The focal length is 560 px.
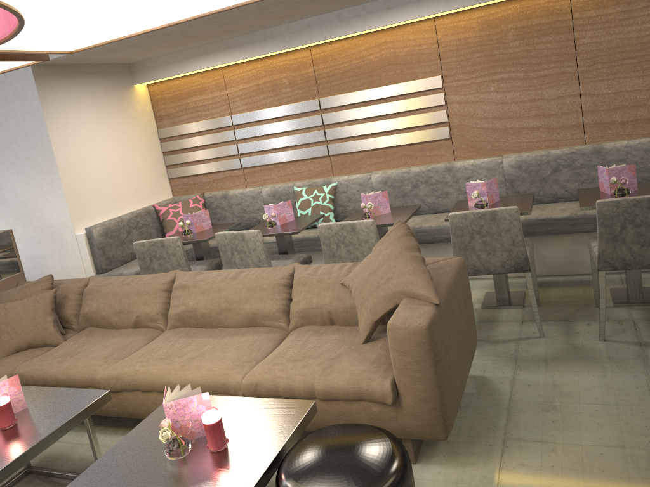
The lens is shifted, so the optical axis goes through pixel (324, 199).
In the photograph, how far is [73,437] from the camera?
298 cm

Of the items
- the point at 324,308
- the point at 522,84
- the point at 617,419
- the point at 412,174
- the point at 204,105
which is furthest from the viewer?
the point at 204,105

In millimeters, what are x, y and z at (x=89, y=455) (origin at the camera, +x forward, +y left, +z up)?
(2773, 1165, -1267)

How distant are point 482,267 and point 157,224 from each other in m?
3.18

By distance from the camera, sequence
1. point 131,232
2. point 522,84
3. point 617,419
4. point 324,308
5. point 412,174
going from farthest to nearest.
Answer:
point 131,232, point 412,174, point 522,84, point 324,308, point 617,419

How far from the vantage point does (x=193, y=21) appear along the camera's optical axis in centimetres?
378

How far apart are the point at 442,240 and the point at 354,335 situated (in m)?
1.72

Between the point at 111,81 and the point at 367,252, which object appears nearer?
the point at 367,252

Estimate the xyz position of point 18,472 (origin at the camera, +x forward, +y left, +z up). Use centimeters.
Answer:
(274, 149, -133)

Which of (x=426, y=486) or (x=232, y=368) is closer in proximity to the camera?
(x=426, y=486)

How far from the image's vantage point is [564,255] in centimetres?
394

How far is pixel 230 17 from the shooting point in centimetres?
389

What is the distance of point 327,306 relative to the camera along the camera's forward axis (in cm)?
273

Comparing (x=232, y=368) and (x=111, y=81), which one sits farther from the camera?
(x=111, y=81)

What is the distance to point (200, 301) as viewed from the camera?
3.05 meters

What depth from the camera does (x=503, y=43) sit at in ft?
13.8

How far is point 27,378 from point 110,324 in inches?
19.9

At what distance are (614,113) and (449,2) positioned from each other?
144 cm

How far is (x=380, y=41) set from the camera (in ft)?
14.9

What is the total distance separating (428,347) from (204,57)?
12.2 ft

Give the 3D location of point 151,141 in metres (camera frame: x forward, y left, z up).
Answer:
(5.50, 1.70, 0.57)

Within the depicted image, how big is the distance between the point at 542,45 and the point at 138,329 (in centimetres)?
338

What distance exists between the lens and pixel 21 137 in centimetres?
454
